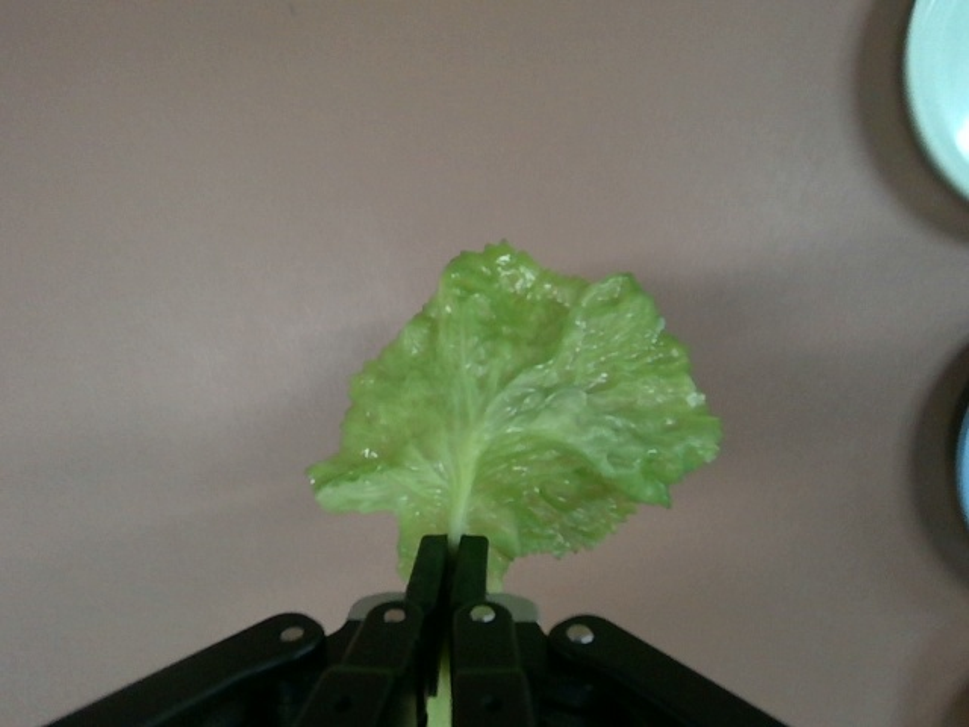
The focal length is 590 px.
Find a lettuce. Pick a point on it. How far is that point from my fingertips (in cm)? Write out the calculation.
Where the fingertips would meet: pixel (452, 592), depth ≈ 16.4 cm
Lettuce: pixel (515, 415), depth ≈ 16.7 cm
Ahead = object depth − fingertip depth = 16.7 − 16.4 = 0.3 cm
Right of the fingertips ≈ 1.8 cm
Down from the fingertips ≈ -4.9 cm
Distance = √(ahead² + right² + down²) = √(0.3² + 1.8² + (-4.9)²) = 5.2 cm
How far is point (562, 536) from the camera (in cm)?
17.4
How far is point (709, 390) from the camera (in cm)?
35.0
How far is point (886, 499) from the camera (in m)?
0.351
